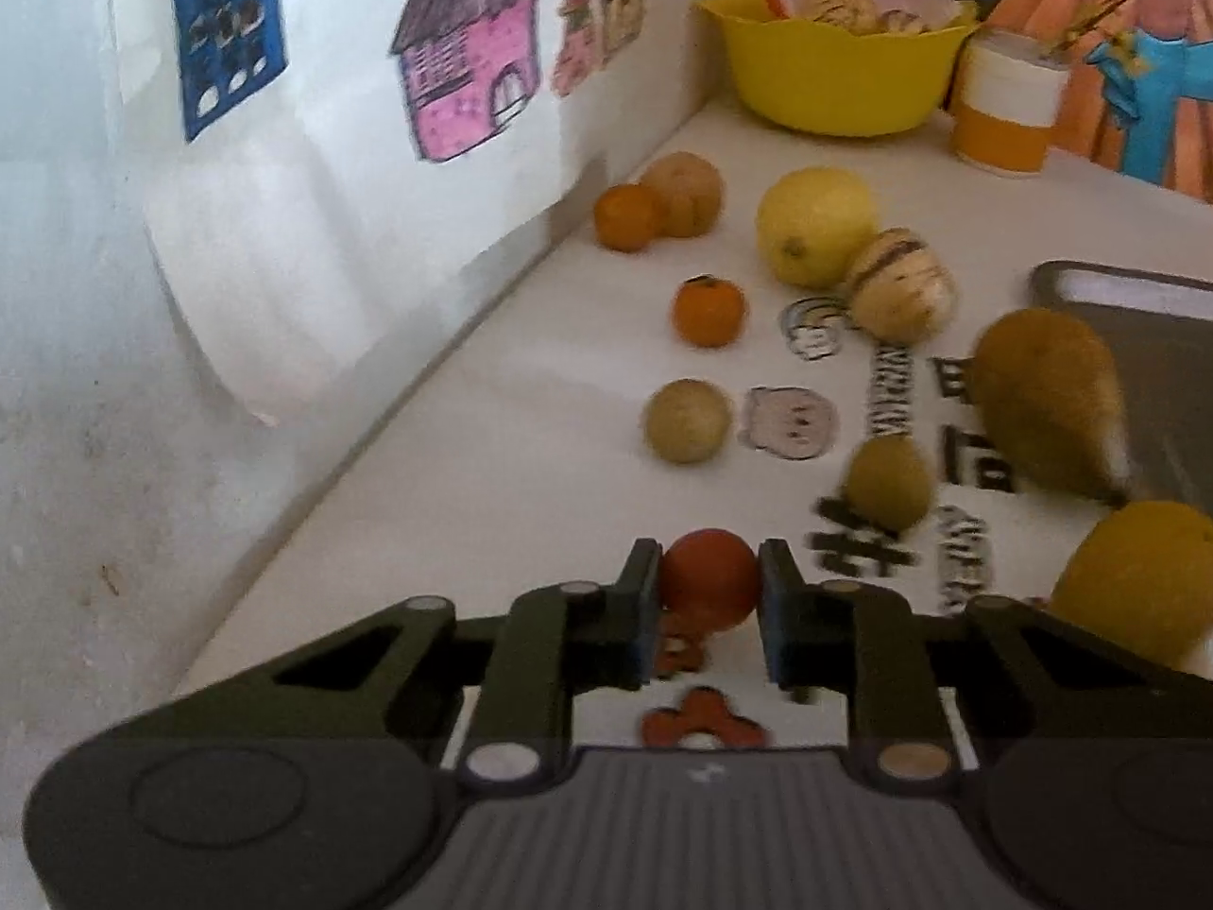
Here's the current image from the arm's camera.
**If told to leave out the wider object, which of the orange-and-white cup at pixel (1010,88) or the brownish-green round fruit at pixel (690,417) would you keep?**
The brownish-green round fruit

**If this photo were flipped left-to-right, would the brownish-green round fruit at pixel (690,417) appear to the left or right of the tan round fruit at pixel (899,289)?**
Right

**To move the view from the brownish-green round fruit at pixel (690,417) over to the tan round fruit at pixel (899,289), should the camera pan right or left?**
Right

**To drag the yellow bowl at pixel (810,76) toward the middle of the image, which side of it do you hold, right or left?**
Left

**If a claw at its widest opening fit the orange-and-white cup at pixel (1010,88) with no room to spare, could it pick up the tan round fruit at pixel (899,289)?**
Yes

**Suppose a fan blew on the orange-and-white cup at pixel (1010,88) from the side that faces the centre of the picture. Which way would it get pushed, left or right?**
Right

